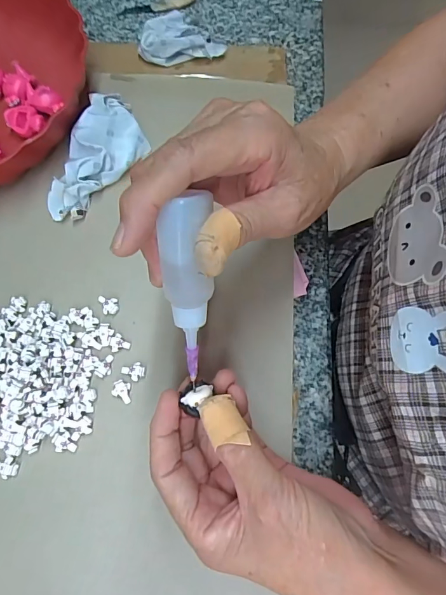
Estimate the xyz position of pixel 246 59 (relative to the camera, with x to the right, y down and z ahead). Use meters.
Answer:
(0.024, -0.237, 0.394)

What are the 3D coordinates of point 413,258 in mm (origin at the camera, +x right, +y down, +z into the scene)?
(95, -19, 196)

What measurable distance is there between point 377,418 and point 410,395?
7.3 cm

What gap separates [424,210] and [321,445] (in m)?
0.167

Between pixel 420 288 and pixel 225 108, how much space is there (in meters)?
0.122

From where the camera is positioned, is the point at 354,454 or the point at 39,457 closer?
the point at 39,457

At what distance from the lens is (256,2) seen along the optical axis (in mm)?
433

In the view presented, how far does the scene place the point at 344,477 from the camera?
0.964 ft

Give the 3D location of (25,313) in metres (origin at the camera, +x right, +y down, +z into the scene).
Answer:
(-0.146, 0.012, 0.291)

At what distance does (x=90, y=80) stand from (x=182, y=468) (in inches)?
14.18

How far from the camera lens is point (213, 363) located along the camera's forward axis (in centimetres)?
28.1

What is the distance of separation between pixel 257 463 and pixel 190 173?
0.134m

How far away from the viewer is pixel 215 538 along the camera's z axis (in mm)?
188

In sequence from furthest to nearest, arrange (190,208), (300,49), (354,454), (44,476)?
(300,49) → (354,454) → (44,476) → (190,208)

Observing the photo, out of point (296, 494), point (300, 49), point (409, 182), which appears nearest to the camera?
point (296, 494)

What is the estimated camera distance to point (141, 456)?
0.265m

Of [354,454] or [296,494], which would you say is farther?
[354,454]

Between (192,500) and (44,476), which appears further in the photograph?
(44,476)

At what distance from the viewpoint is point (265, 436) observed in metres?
0.274

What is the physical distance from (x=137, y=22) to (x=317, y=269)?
33.3cm

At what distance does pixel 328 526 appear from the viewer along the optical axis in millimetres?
177

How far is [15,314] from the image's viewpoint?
0.950ft

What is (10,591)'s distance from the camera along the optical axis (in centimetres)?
23.5
